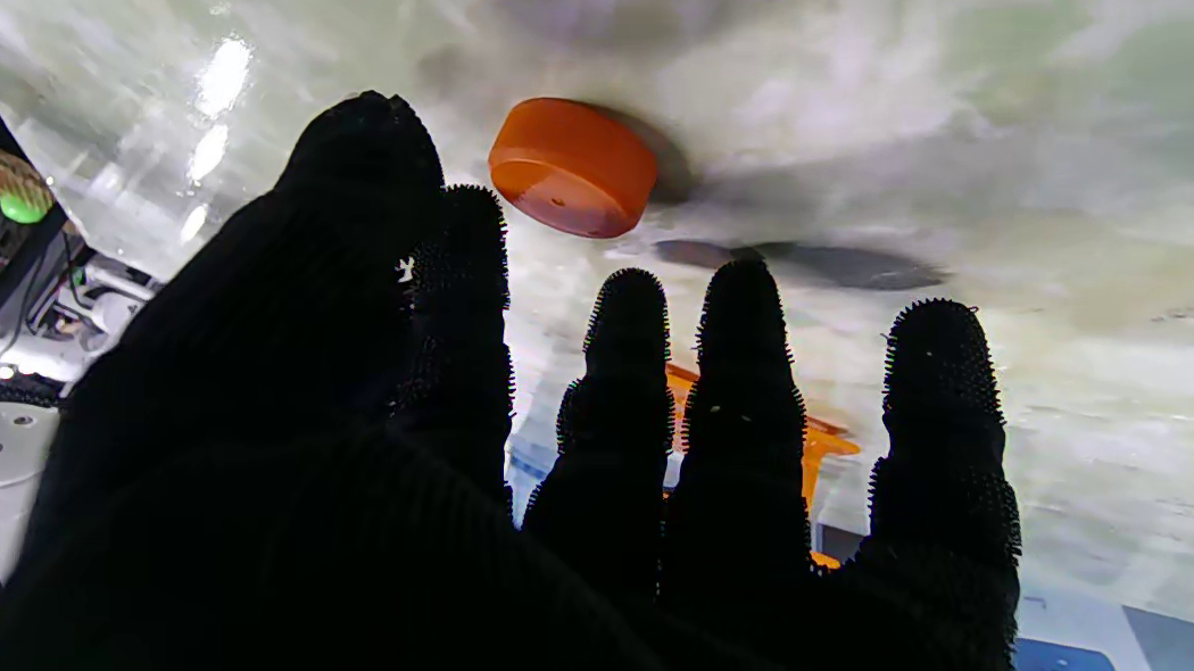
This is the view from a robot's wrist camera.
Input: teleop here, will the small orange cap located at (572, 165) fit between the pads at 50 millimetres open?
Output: yes
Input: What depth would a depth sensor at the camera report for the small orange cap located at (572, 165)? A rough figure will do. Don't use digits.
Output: one hundred eighteen millimetres
